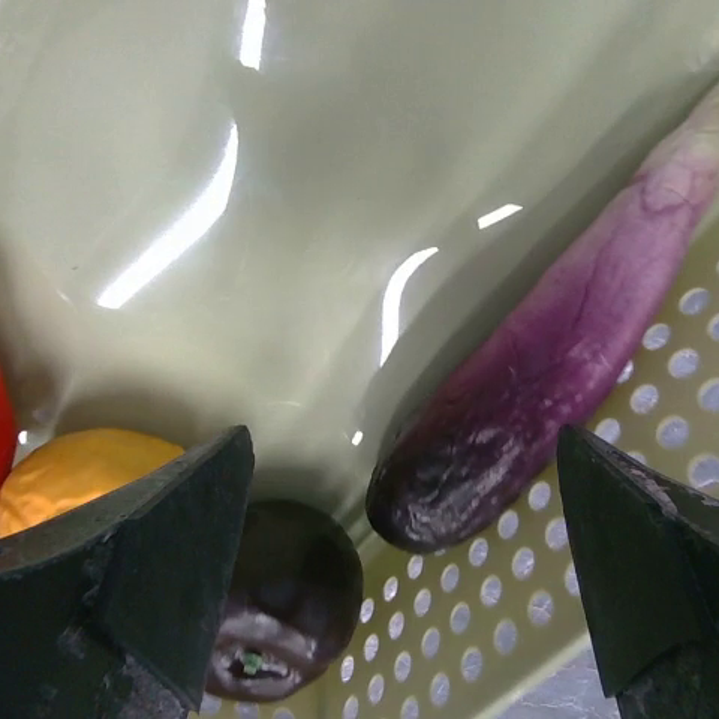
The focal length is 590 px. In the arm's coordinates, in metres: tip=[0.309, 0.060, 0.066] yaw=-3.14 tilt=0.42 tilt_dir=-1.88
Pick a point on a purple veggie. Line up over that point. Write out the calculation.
Purple veggie: pixel (463, 460)
Spot straight below the gripper: (381, 347)
Gap right in the image ~ 0.020 m
Gap up in the image ~ -0.020 m
Image right, in the arm's axes = (cos(yaw), sin(yaw)) = (cos(-3.14), sin(-3.14)) = (-1.000, -0.002)
Image up, in the arm's axes = (-sin(yaw), cos(yaw)) = (0.002, -1.000)
Move = gap right * image right + gap up * image up = 0.020 * (-1.000, -0.002) + (-0.020) * (0.002, -1.000) = (-0.020, 0.020) m
Goal = tip + move = (0.309, 0.060) + (-0.020, 0.020) = (0.289, 0.080) m
Length of the move = sqrt((-0.020)**2 + 0.020**2) = 0.028 m
Lined up before moving (within 0.02 m)? 0.028 >= 0.02, so no
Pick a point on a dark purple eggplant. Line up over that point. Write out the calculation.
Dark purple eggplant: pixel (292, 605)
Spot straight below the gripper: (381, 347)
Gap right in the image ~ -0.033 m
Gap up in the image ~ -0.065 m
Image right, in the arm's axes = (cos(yaw), sin(yaw)) = (cos(-3.14), sin(-3.14)) = (-1.000, -0.002)
Image up, in the arm's axes = (-sin(yaw), cos(yaw)) = (0.002, -1.000)
Move = gap right * image right + gap up * image up = -0.033 * (-1.000, -0.002) + (-0.065) * (0.002, -1.000) = (0.033, 0.065) m
Goal = tip + move = (0.309, 0.060) + (0.033, 0.065) = (0.342, 0.125) m
Length of the move = sqrt(0.033**2 + 0.065**2) = 0.073 m
Lined up before moving (within 0.02 m)? 0.073 >= 0.02, so no
